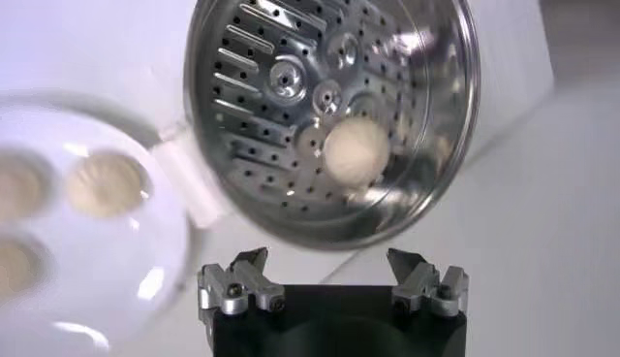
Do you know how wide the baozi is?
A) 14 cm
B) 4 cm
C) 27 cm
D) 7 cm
D)
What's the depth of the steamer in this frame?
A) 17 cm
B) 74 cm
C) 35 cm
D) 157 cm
C)
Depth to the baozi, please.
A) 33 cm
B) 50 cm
A)
